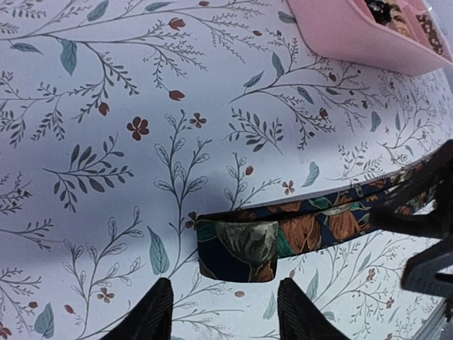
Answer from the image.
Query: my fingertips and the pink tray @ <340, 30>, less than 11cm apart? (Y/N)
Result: N
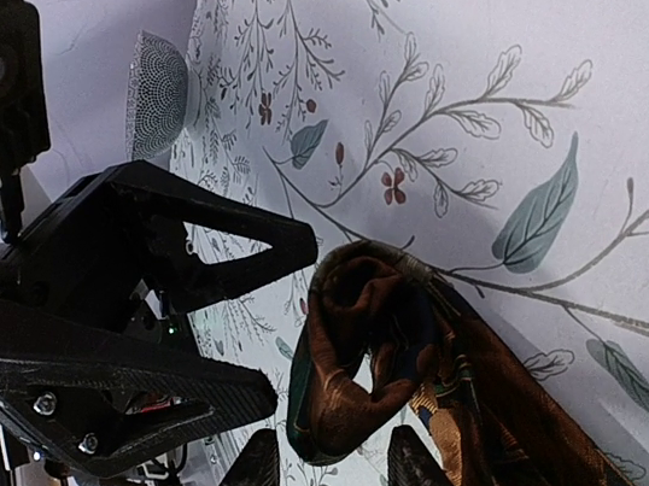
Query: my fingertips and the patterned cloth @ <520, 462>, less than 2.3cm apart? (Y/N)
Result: N
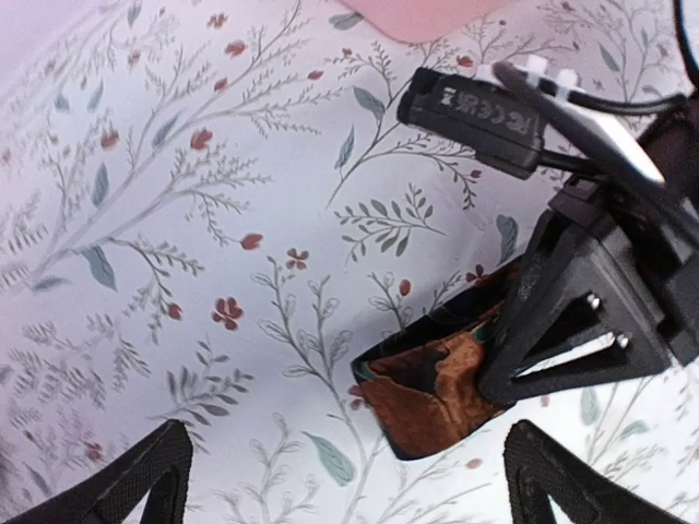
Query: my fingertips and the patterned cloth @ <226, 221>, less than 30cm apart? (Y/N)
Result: Y
